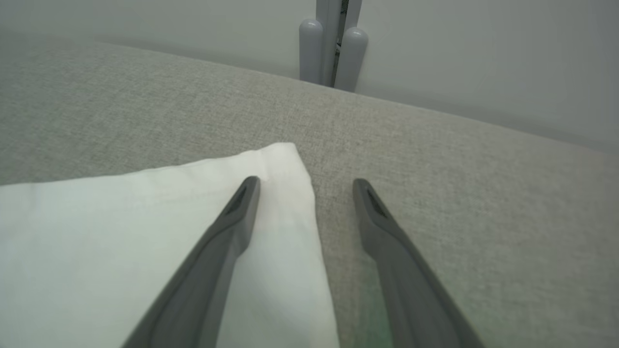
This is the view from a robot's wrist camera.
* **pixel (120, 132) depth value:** 13.9 cm
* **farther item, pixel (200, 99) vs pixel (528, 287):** pixel (200, 99)
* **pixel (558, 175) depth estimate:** 14.8 cm
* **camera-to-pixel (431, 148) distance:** 15.1 cm
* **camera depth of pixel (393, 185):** 13.4 cm
